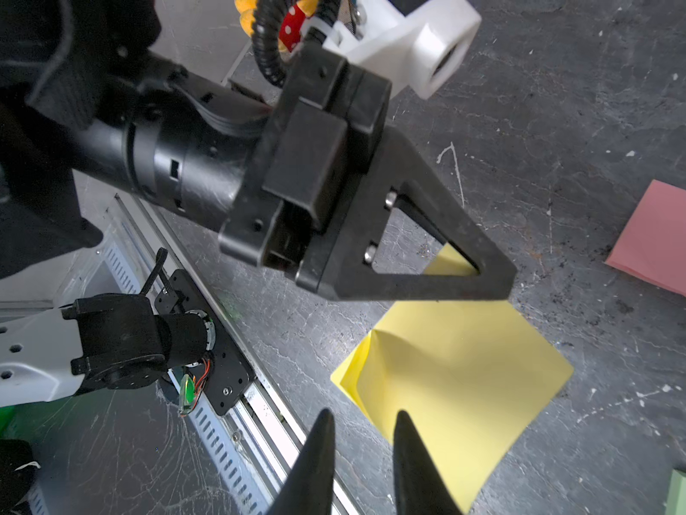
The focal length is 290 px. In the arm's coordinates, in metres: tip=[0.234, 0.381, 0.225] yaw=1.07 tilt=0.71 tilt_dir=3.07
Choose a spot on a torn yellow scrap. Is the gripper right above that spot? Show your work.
Torn yellow scrap: at (454, 362)
Spot straight below the gripper: (394, 395)
Offset right in the image ≈ 0.025 m
Offset up in the image ≈ 0.014 m
Image right, in the arm's axes = (cos(yaw), sin(yaw)) = (cos(1.07), sin(1.07)) = (0.480, 0.877)
Image up, in the arm's axes = (-sin(yaw), cos(yaw)) = (-0.877, 0.480)
Move = offset right × image right + offset up × image up = 0.025 × (0.480, 0.877) + 0.014 × (-0.877, 0.480) = (0.000, 0.029) m
Goal = tip + move = (0.234, 0.381) + (0.000, 0.029) = (0.234, 0.410) m
Distance to move = √(0.000² + 0.029²) = 0.029 m
Lined up (within 0.02 m)? 0.029 ≥ 0.02, so no
